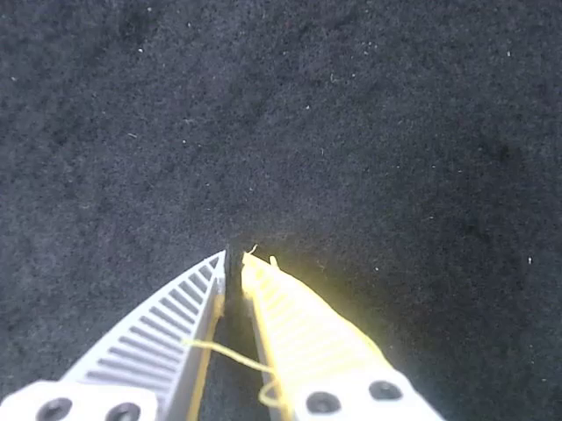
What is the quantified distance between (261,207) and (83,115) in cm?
7.2

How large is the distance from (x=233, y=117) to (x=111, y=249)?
6.4 cm

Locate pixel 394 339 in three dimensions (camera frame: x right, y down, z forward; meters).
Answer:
(0.044, 0.047, 0.141)

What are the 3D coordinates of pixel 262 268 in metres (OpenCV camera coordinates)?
(-0.002, 0.019, 0.121)

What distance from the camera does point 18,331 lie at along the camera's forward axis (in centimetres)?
13.8

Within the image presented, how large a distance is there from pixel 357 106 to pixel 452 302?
78mm

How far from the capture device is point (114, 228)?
0.464 ft

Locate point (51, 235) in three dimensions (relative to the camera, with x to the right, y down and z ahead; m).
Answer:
(-0.076, 0.010, 0.140)

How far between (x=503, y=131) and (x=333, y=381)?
0.394 ft

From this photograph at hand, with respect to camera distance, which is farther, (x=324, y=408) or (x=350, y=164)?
(x=350, y=164)

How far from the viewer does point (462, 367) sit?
141mm

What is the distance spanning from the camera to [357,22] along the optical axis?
0.150 metres

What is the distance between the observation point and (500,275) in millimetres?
145

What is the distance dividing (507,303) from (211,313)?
4.23 inches

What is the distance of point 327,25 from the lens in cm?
14.9

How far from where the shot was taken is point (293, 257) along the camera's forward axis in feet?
0.467

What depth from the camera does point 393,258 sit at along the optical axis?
144mm

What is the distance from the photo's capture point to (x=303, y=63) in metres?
0.148

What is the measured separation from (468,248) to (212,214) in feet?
0.305

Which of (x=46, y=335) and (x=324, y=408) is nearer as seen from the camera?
(x=324, y=408)
